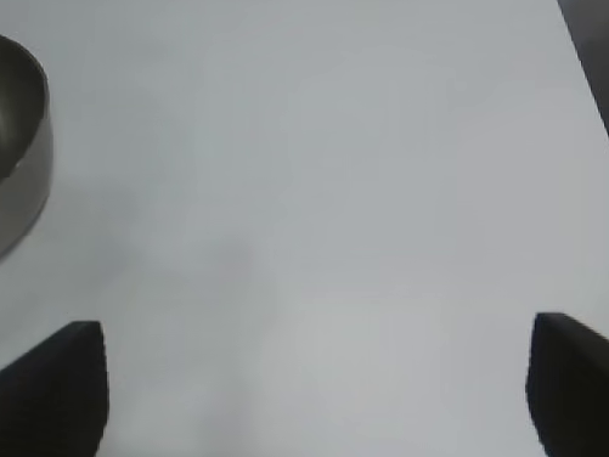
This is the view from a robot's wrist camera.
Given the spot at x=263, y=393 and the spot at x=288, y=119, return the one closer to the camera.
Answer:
The spot at x=263, y=393
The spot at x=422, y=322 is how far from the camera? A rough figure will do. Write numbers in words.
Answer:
Thirty-seven centimetres
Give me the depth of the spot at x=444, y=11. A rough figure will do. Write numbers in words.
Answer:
Sixty centimetres
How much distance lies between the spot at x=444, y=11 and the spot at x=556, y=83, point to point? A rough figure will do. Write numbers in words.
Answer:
Fourteen centimetres
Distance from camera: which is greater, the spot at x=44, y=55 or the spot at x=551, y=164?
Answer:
The spot at x=44, y=55
